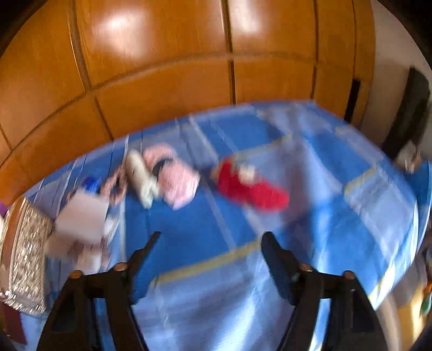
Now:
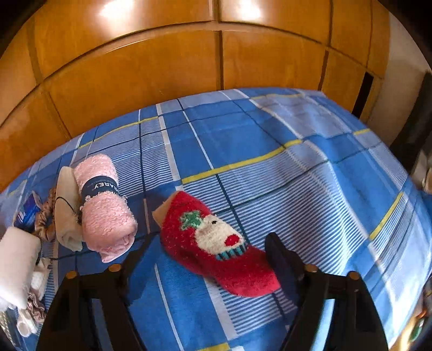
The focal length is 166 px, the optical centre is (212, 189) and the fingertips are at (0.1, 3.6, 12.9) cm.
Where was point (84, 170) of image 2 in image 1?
[154, 152]
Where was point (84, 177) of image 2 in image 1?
[155, 155]
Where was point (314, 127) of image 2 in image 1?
[302, 126]
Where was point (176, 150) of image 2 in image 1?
[210, 143]
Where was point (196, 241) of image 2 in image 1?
[239, 180]
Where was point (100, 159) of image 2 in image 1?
[164, 145]
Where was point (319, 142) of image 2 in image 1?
[304, 135]
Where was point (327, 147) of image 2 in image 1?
[310, 138]
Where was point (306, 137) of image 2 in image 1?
[295, 132]
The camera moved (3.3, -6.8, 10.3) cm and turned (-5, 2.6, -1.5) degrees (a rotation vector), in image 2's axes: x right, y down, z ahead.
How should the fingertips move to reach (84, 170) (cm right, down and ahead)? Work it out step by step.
In image 1: (154, 152)
Lens distortion: too large to triangulate
Depth by eye ≈ 14.3 cm
Right of the camera ≈ -14.0 cm
Down from the camera ≈ -2.1 cm
From the fingertips = (right, down, depth) − fingertips = (-14.0, -2.1, 14.3) − (0.1, 3.6, 12.9) = (-14.1, -5.7, 1.4) cm
Would closing now pinch that exact spot? no
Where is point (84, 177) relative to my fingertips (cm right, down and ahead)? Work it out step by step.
In image 1: (155, 155)
Lens distortion: too large to triangulate
Depth by eye ≈ 13.8 cm
Right of the camera ≈ -13.6 cm
Down from the camera ≈ -1.3 cm
From the fingertips = (right, down, depth) − fingertips = (-13.6, -1.3, 13.8) − (0.1, 3.6, 12.9) = (-13.7, -4.9, 0.9) cm
Would closing now pinch that exact spot? no
